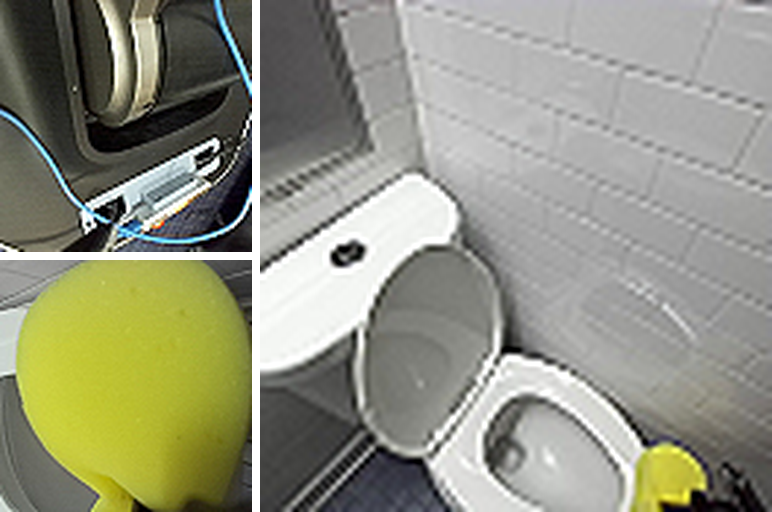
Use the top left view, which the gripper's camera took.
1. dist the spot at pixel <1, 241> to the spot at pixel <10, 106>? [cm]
11.7 centimeters
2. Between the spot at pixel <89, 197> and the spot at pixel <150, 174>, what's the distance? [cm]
7.8 centimeters
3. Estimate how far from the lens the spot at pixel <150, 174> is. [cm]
30.7 centimeters
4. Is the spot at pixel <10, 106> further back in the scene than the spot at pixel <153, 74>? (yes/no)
Yes
